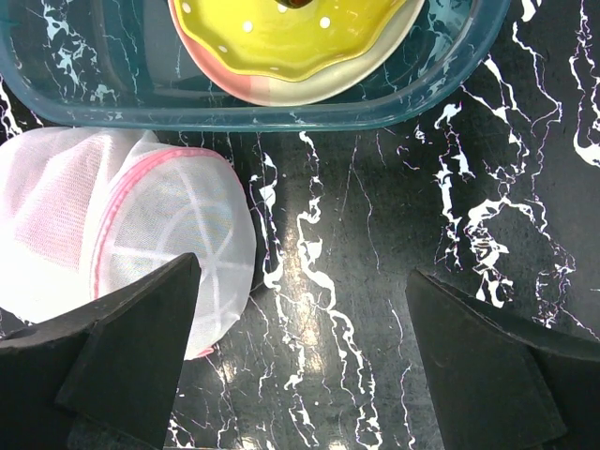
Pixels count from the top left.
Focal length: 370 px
Prompt: Range to point (154, 168)? Answer in a sentence.
Response: The depth is 22.7 cm.

Prompt: Range to point (416, 45)? Answer in a sentence.
Response: The depth is 26.7 cm.

Prompt: Range to point (462, 335)? Answer in a sentence.
Response: The depth is 9.7 cm.

Prompt: Range to point (241, 198)? Answer in a sentence.
Response: The depth is 30.0 cm.

Prompt: Range to point (487, 274)? Answer in a sentence.
Response: The depth is 28.1 cm.

